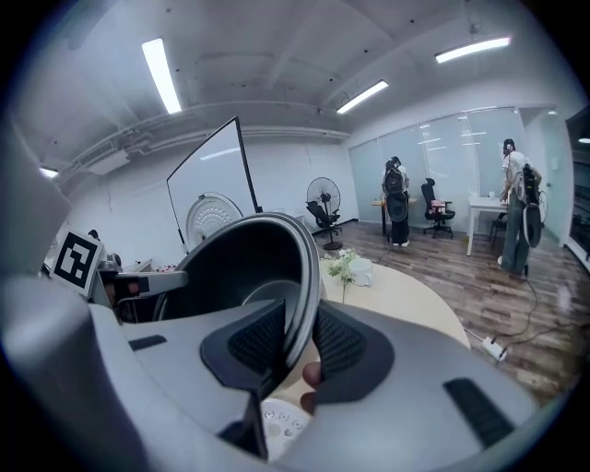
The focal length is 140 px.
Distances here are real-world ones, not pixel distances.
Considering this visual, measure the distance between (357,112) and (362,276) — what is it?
4.61 metres

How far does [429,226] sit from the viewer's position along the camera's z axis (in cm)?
251.4

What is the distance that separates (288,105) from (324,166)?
6.124ft

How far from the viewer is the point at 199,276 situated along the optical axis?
172mm

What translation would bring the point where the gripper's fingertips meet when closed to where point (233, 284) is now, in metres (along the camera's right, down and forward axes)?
(-0.094, 0.026, 0.087)

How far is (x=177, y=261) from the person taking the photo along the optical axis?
7.858 ft

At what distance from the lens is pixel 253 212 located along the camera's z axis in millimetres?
796

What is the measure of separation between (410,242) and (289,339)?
2.96 meters

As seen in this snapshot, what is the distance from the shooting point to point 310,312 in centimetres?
9.4

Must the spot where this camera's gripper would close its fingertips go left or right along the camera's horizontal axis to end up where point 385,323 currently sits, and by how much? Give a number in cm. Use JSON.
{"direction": "right", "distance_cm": 5.8}

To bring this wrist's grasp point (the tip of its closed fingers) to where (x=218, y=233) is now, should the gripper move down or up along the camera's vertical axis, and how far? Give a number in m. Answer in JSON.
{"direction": "up", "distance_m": 0.052}

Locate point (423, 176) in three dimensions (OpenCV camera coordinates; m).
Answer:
(2.724, -1.244, 2.340)

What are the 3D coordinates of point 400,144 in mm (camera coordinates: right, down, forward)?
(2357, -2083, 2512)

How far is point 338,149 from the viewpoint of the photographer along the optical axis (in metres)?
3.85

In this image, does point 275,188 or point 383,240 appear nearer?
point 383,240

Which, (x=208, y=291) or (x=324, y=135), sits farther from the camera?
(x=324, y=135)

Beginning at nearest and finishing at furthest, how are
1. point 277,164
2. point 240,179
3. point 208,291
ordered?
point 208,291
point 240,179
point 277,164

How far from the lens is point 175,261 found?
237.6 cm

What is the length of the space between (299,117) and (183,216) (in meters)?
3.51

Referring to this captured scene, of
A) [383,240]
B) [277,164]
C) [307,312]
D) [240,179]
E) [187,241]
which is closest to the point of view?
[307,312]

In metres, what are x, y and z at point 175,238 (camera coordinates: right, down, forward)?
(-2.625, 0.116, 2.352)

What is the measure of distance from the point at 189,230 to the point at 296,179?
130.02 inches

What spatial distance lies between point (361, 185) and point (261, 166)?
9.571ft

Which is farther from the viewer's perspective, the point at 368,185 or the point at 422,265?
the point at 368,185

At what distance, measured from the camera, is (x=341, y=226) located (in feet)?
13.73

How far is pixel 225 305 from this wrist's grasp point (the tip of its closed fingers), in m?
0.14

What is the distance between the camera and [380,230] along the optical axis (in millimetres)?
3129
